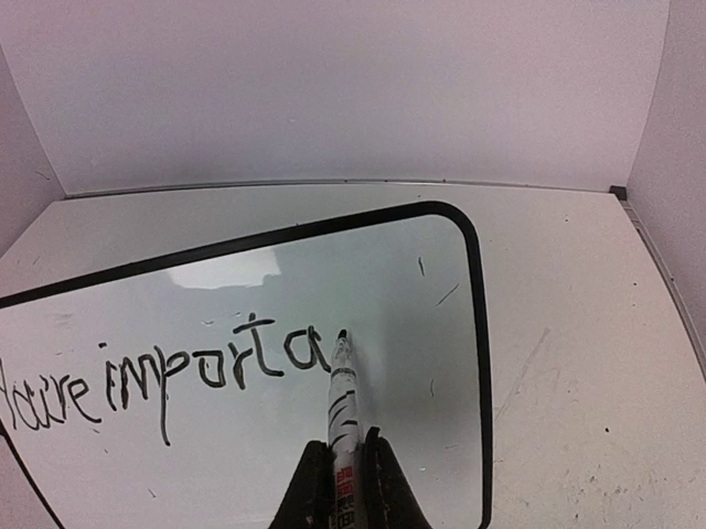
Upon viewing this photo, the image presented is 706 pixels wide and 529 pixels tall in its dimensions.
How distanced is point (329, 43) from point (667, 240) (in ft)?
1.72

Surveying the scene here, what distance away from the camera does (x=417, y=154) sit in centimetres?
55.7

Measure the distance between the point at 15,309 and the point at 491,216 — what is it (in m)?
0.49

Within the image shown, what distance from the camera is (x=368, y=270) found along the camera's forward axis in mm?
156

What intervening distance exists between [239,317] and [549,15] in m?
0.50

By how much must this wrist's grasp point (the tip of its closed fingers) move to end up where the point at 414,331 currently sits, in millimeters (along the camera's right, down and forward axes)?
(27, -24, 67)

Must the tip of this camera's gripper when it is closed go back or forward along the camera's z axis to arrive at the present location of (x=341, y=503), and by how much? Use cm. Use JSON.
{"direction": "back", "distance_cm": 2.9}

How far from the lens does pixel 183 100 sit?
54.9 cm

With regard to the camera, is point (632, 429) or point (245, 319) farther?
point (632, 429)

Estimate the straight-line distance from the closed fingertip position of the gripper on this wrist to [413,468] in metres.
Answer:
0.10

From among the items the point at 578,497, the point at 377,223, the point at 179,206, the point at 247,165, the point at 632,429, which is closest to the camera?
the point at 377,223

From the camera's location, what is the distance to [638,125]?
0.43 metres

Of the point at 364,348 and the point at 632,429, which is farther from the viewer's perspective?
the point at 632,429

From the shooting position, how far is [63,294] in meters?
0.15

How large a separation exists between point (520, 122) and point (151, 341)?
20.86 inches

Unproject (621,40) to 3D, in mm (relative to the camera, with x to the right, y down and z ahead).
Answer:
(370, -304, 353)

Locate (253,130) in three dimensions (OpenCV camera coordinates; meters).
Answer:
(-0.148, -0.219, 0.573)

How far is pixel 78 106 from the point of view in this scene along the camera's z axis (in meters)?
0.57

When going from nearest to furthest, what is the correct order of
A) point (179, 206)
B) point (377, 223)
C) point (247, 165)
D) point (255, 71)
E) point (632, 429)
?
point (377, 223), point (632, 429), point (255, 71), point (179, 206), point (247, 165)

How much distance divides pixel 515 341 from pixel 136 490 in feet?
1.07

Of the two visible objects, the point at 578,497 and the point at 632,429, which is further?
the point at 632,429

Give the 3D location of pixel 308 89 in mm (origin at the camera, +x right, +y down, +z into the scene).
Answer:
(-54, -258, 511)

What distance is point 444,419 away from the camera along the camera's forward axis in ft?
0.55

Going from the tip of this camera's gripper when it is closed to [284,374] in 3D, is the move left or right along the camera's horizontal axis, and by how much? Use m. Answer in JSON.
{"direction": "left", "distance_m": 0.030}

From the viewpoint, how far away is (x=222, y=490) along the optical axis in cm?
17.4

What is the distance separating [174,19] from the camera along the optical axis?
0.45 m

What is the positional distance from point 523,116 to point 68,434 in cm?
60.4
